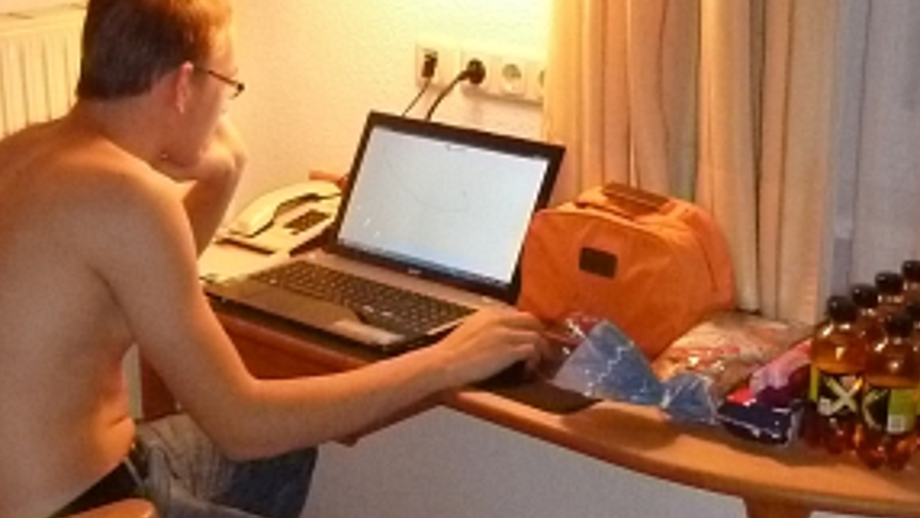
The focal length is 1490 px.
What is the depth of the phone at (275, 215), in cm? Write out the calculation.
Edges: (220, 236), (344, 180)
Physical size parallel to the image plane ≈ 22.9 cm
Apparent size = √((344 - 220)² + (236 - 180)²) = 136 px
Distance from the camera = focal length × physical size / apparent size = 1490 × 22.9 / 136 = 250.9 cm
